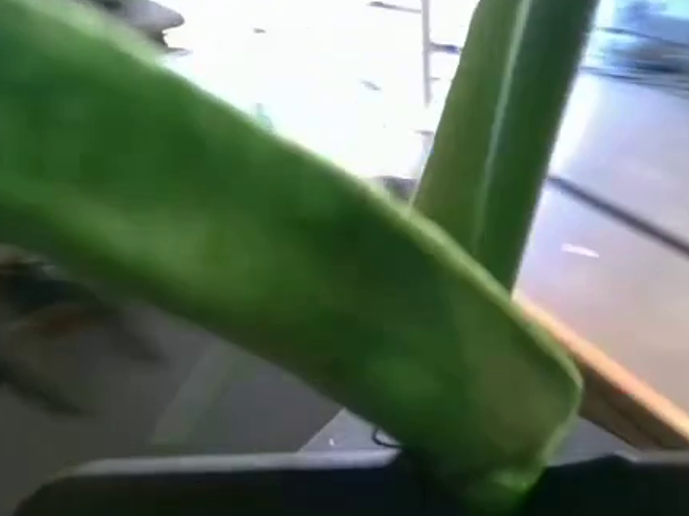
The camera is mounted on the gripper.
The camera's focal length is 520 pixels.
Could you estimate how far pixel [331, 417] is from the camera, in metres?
About 0.459 metres from the camera.

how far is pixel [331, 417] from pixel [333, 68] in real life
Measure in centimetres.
roughly 305.7 centimetres

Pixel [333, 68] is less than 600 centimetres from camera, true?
yep

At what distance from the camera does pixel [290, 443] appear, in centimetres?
Roughly 44.4 centimetres.

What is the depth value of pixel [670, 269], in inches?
Close to 66.0 inches.

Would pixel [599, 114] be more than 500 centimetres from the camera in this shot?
nope

